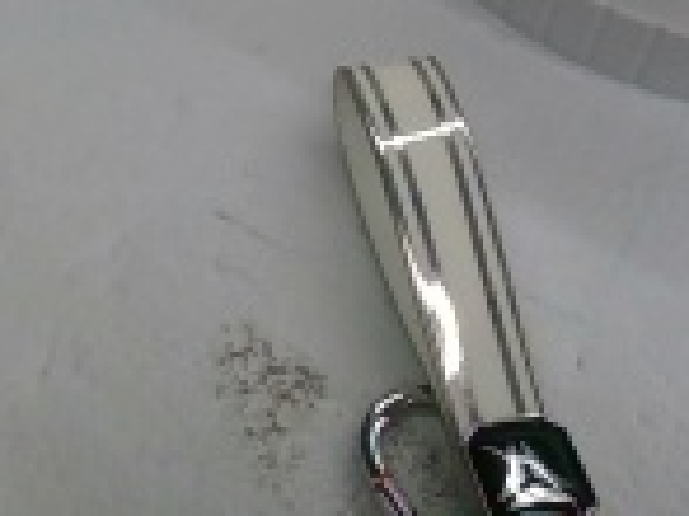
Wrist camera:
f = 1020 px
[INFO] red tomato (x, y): not found
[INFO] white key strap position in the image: (433, 232)
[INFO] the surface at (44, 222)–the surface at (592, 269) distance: 96mm
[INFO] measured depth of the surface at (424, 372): 168mm
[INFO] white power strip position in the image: white power strip not visible
